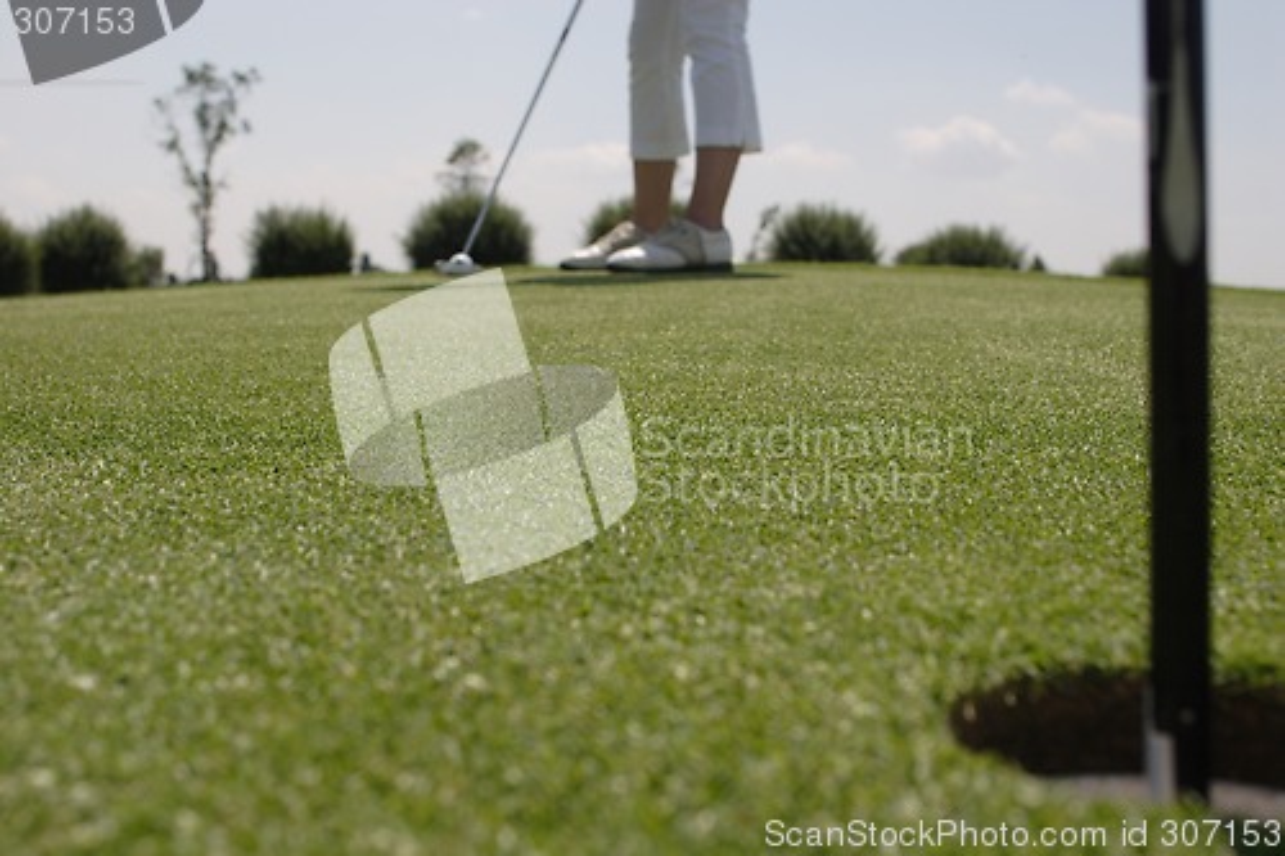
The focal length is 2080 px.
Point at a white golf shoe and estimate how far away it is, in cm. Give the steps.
Position in the image: (677, 250)
Edges: (607, 260), (731, 245)
Apparent span = sqrt((731 - 607)^2 + (260 - 245)^2) = 125 px
Real span ≈ 26.0 cm
Depth = focal length * real span / apparent span = 2080 * 26.0 / 125 = 432.6 cm
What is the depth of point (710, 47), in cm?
423.2
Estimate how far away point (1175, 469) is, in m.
1.925
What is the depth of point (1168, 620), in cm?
193.7
